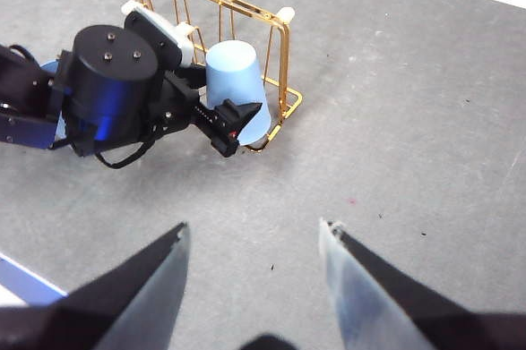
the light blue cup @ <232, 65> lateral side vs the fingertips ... left
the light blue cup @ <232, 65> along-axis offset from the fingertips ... 33 cm
